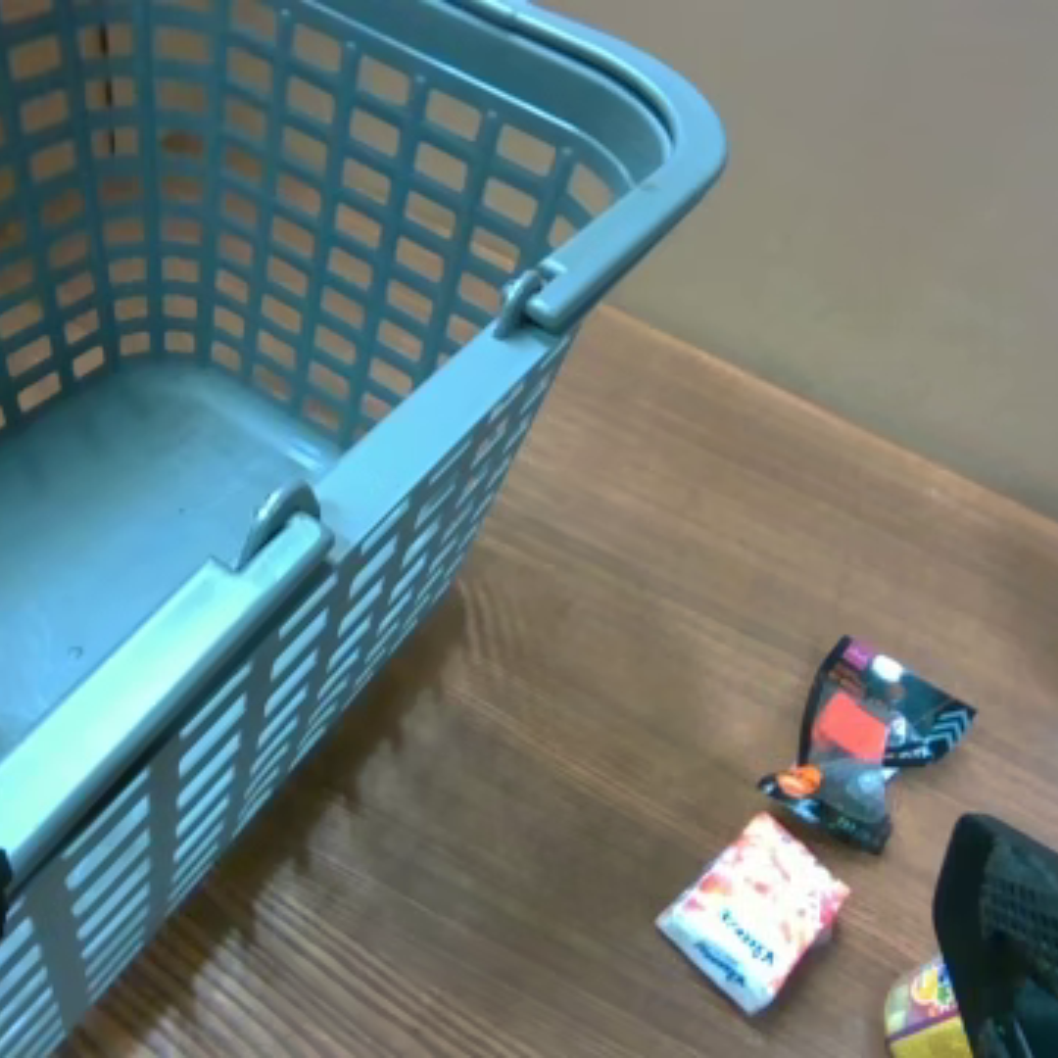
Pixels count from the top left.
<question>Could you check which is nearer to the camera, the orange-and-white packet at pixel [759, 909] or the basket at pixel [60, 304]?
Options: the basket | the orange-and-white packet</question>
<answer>the orange-and-white packet</answer>
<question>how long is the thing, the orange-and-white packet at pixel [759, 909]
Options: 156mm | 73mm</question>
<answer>73mm</answer>
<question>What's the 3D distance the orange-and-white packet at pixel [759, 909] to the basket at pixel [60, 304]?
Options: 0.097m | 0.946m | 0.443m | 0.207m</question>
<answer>0.443m</answer>
